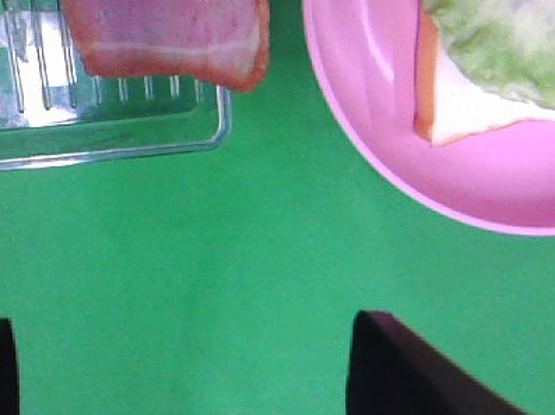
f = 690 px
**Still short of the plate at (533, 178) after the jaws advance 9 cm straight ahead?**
Yes.

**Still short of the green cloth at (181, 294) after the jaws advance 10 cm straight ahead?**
Yes.

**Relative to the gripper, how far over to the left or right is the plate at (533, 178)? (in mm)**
Right: 157 mm.

